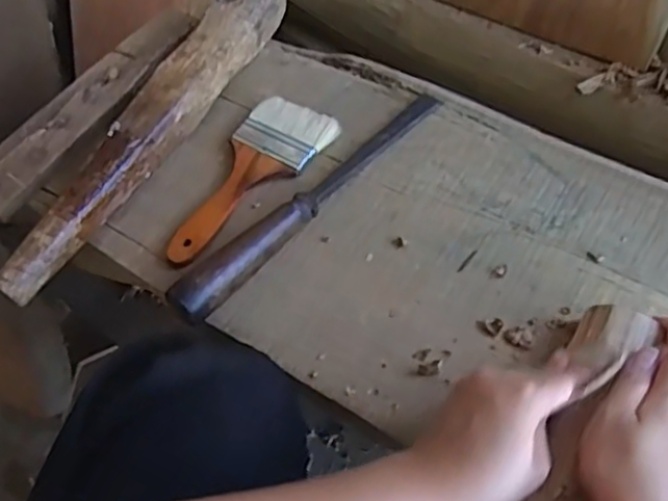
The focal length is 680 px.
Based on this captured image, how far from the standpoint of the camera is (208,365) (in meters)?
0.444

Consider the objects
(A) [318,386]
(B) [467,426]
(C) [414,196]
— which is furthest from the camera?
(C) [414,196]

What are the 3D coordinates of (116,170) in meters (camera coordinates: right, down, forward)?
(-0.175, -0.064, 0.537)

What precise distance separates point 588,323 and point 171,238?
0.319m

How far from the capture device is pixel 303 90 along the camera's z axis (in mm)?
619

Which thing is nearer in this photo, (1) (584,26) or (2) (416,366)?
(2) (416,366)

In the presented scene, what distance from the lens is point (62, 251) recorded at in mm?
518

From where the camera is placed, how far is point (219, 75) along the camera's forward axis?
0.592 meters

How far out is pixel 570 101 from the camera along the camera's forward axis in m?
0.756

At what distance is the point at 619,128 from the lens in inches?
29.45

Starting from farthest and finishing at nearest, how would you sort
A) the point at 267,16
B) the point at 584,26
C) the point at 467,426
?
the point at 584,26
the point at 267,16
the point at 467,426

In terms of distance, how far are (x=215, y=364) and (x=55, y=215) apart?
0.608ft

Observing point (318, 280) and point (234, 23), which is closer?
point (318, 280)

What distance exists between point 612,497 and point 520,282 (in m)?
0.180

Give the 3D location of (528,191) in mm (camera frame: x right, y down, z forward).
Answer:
(157, -48, 560)

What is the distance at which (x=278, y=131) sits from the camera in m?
0.583

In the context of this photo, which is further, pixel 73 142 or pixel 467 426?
pixel 73 142

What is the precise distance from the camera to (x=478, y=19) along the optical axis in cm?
80.8

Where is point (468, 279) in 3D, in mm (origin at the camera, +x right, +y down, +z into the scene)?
(102, 22, 522)

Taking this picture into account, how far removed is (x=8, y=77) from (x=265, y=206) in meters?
0.429

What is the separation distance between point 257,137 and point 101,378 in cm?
24.0

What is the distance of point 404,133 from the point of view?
23.28 inches

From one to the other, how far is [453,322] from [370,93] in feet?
0.764
